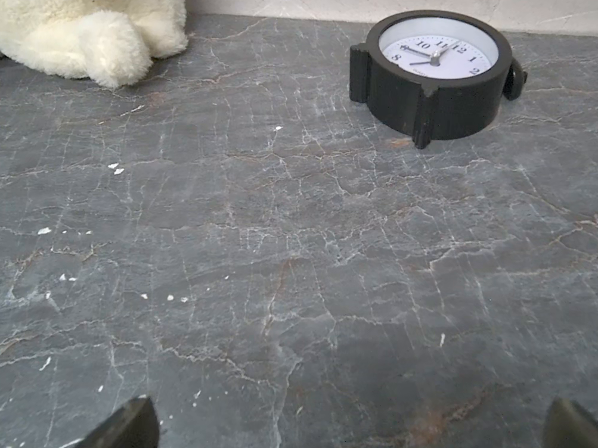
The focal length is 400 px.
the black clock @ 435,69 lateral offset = Right: 2 in
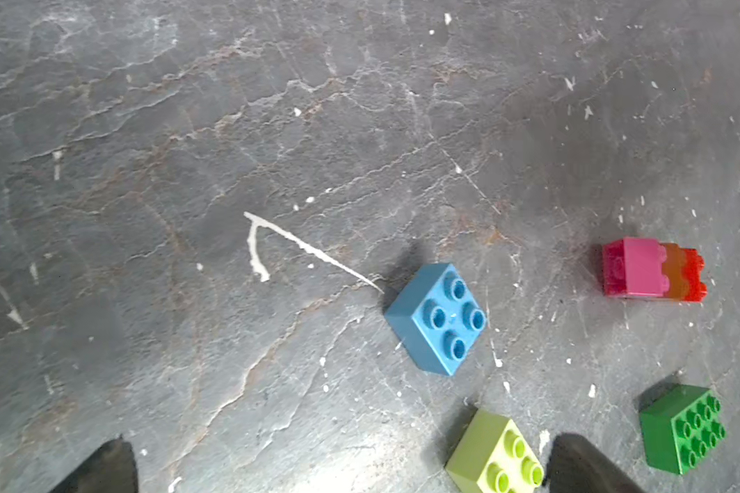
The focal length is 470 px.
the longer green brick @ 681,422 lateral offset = Right: 8 in
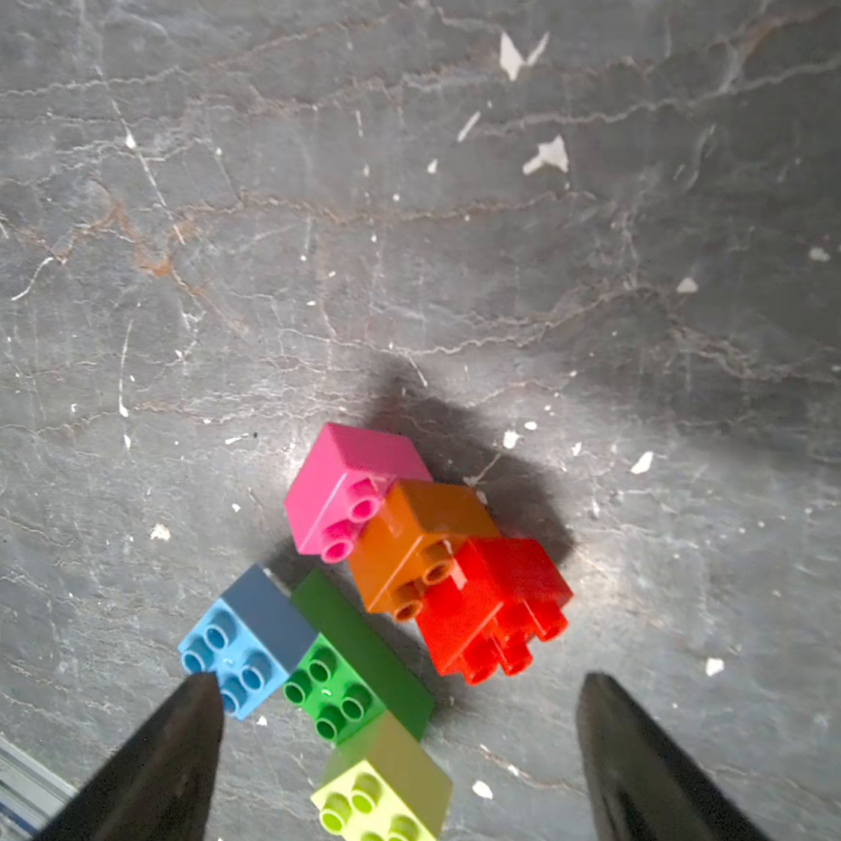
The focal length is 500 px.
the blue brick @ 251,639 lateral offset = Left: 2 in
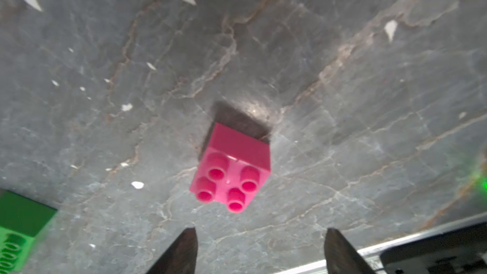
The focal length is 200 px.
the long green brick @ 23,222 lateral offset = Left: 6 in
